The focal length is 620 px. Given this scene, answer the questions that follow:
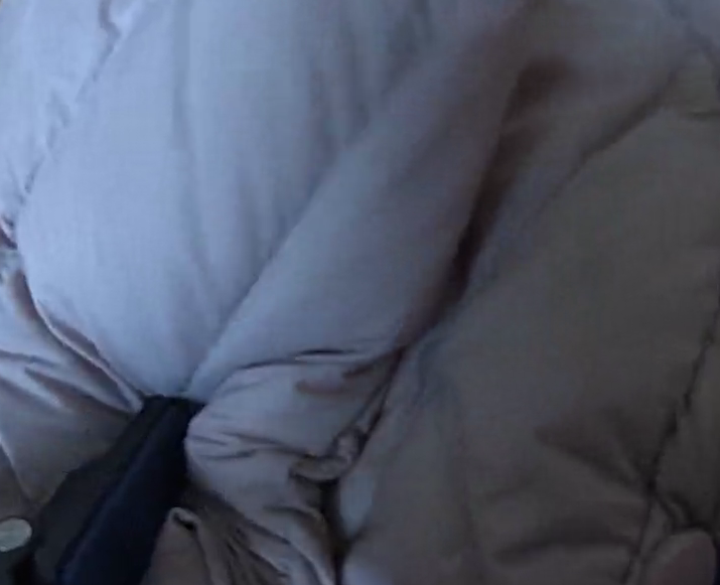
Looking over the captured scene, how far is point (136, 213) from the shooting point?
0.273 ft

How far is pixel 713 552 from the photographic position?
0.069m

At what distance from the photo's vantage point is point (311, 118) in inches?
2.93

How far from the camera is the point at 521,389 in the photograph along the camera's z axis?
7.6cm

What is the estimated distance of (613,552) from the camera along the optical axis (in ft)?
0.233

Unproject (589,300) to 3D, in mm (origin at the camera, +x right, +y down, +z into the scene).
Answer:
(29, 1, 75)

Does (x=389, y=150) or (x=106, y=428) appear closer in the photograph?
(x=389, y=150)

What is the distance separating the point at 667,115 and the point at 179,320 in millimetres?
75

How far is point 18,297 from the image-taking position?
9.3 centimetres

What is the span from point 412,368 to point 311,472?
0.021 metres

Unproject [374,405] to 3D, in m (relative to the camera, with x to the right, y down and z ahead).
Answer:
(0.002, 0.016, 0.085)

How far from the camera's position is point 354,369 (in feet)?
0.273

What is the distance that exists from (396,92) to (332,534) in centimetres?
6.1

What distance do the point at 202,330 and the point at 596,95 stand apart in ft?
0.210

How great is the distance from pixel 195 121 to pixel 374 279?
3.1 cm

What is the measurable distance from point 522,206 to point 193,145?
44 mm

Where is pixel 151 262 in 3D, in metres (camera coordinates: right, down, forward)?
(-0.029, -0.004, 0.084)

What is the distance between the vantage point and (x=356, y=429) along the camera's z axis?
0.086 meters

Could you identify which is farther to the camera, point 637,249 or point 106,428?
point 106,428

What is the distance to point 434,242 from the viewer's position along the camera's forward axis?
77 mm
